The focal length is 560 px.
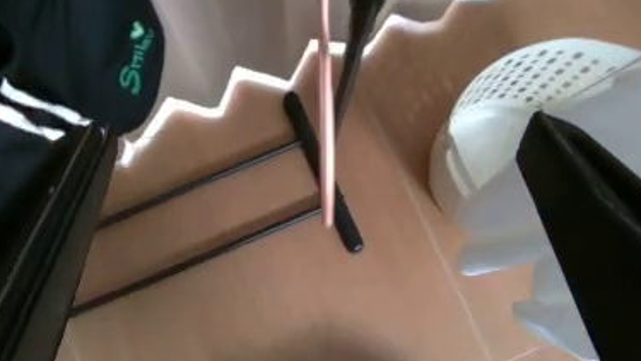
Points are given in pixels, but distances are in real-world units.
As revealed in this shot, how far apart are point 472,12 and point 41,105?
4.201ft

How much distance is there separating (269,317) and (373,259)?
270 millimetres

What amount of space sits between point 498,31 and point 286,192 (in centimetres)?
68.7

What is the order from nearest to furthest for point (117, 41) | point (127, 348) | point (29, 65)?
1. point (29, 65)
2. point (117, 41)
3. point (127, 348)

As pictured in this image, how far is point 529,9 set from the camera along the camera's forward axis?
1481 mm

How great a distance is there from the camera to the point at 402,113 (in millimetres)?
1390

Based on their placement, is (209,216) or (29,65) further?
(209,216)

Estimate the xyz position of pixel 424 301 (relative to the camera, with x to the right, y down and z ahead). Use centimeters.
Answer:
(23.1, 27.1, 129.3)

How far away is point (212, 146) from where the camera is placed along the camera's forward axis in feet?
4.38

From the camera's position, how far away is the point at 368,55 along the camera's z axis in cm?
141.6

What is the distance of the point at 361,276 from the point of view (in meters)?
1.29

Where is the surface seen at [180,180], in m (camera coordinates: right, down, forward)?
(-0.334, -0.001, 1.310)

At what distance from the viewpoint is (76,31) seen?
1.743 feet

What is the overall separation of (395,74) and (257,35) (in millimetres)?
428

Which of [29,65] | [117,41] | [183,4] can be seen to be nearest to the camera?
[29,65]

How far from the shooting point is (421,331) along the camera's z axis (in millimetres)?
1278

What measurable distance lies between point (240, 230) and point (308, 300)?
8.75 inches

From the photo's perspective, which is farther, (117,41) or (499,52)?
(499,52)

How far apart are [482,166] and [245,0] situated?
2.160 feet

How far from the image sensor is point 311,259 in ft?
4.25

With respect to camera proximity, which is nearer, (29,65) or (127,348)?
(29,65)

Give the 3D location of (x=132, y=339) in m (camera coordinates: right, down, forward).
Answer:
(-0.419, 0.353, 1.227)

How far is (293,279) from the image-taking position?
1.28 metres
